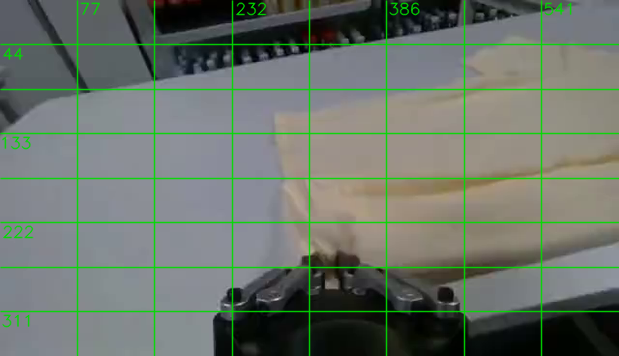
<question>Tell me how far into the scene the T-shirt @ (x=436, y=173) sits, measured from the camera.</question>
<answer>about 33.6 centimetres</answer>
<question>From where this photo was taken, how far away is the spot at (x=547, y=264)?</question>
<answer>about 23.7 centimetres</answer>
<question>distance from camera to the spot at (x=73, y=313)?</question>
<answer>about 25.4 centimetres</answer>
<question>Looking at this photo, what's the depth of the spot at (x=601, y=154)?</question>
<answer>about 32.5 centimetres</answer>
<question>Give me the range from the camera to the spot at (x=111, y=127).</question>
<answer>about 51.0 centimetres</answer>
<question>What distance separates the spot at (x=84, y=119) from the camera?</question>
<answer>about 54.5 centimetres</answer>
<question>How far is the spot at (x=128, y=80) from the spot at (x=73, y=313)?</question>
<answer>about 204.2 centimetres</answer>
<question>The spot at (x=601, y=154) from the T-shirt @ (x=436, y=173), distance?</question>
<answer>about 16.9 centimetres</answer>
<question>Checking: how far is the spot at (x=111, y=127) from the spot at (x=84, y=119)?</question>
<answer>about 8.0 centimetres</answer>
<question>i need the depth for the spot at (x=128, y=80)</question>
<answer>about 192.8 centimetres</answer>
